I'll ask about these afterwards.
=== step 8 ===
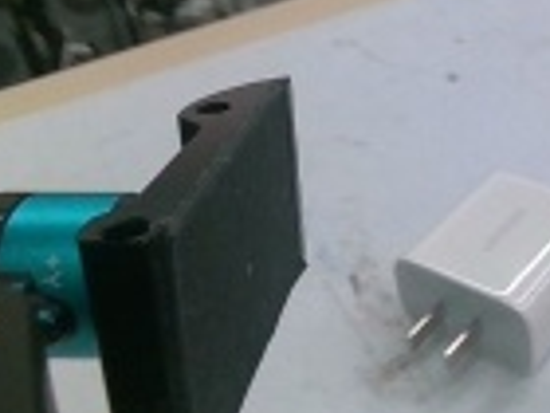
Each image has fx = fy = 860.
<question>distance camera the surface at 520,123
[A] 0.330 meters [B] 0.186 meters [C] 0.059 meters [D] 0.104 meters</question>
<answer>[A]</answer>
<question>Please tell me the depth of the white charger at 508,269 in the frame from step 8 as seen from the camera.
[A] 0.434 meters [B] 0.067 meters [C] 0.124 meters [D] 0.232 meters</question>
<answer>[D]</answer>
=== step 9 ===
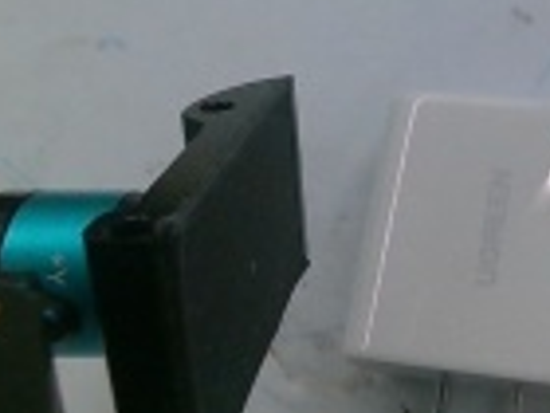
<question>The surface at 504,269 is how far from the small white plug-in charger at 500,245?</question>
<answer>0.004 meters</answer>
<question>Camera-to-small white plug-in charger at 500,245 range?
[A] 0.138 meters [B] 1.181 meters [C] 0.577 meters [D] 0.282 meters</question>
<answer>[A]</answer>
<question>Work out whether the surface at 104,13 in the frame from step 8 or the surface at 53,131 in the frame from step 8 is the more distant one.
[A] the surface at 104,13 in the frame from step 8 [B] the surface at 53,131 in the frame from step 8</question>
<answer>[A]</answer>
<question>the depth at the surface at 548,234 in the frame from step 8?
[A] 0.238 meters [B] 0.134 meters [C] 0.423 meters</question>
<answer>[A]</answer>
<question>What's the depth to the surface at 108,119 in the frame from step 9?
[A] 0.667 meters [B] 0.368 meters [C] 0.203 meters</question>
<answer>[C]</answer>
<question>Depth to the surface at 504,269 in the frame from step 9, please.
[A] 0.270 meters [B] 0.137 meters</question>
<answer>[B]</answer>
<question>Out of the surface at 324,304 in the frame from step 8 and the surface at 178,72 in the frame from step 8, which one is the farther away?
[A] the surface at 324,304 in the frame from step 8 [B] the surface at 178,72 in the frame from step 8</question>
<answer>[B]</answer>
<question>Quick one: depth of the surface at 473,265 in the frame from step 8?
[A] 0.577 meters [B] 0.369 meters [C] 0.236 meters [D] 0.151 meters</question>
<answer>[C]</answer>
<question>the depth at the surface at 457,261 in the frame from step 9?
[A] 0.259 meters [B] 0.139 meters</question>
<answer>[B]</answer>
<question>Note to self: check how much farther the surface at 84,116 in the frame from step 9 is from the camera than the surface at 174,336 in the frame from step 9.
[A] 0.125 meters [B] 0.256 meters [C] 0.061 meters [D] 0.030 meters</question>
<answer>[A]</answer>
